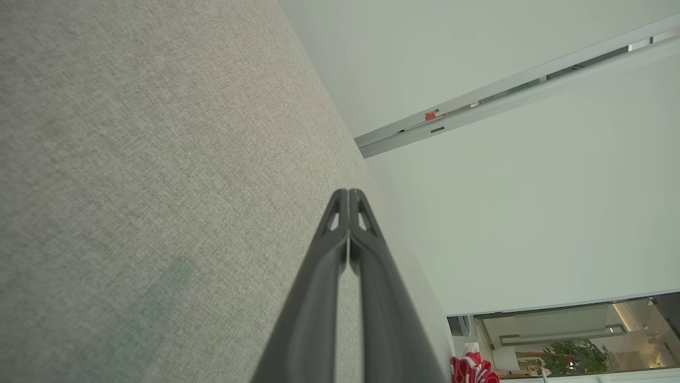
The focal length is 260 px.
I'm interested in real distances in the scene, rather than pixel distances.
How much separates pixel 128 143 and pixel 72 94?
3.1 centimetres

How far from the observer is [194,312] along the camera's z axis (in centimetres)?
14.0

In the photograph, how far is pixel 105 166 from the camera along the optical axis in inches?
4.80

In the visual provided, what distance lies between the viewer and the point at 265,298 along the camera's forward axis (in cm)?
18.1

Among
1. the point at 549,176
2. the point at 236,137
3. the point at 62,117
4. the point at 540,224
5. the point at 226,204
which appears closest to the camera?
the point at 62,117

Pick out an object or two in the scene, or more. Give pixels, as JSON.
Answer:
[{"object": "green plant", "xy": [577, 356]}]

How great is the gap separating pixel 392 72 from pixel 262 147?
0.523 m

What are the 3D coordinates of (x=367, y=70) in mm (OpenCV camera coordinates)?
(70, -281, 643)

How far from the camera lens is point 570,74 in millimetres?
580

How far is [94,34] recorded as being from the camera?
0.131 m

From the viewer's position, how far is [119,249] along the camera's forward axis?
0.119 meters

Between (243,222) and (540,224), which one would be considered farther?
(540,224)

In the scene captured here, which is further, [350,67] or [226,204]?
[350,67]

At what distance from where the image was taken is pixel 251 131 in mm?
212

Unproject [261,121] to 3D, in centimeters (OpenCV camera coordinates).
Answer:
(-6.9, -5.4, 22.6)

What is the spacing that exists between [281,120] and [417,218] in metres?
0.759

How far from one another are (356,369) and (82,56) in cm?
30.8

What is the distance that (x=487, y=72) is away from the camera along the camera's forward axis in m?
0.602
